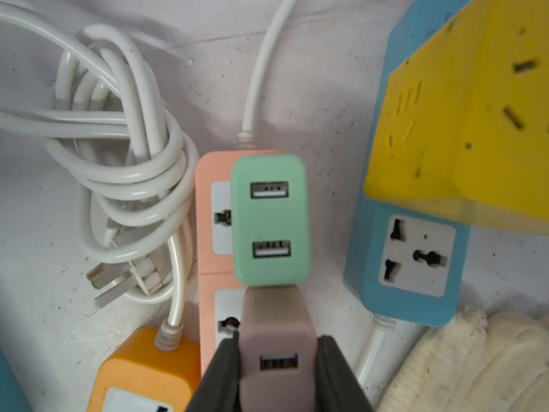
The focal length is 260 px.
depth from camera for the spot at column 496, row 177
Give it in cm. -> 7.0
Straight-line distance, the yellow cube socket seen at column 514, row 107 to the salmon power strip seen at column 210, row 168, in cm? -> 11.4
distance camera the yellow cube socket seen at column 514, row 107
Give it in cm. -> 7.0
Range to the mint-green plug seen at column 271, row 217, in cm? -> 8.5
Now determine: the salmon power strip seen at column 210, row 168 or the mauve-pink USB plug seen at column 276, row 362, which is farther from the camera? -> salmon power strip
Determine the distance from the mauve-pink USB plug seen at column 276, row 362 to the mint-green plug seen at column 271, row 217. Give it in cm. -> 4.4
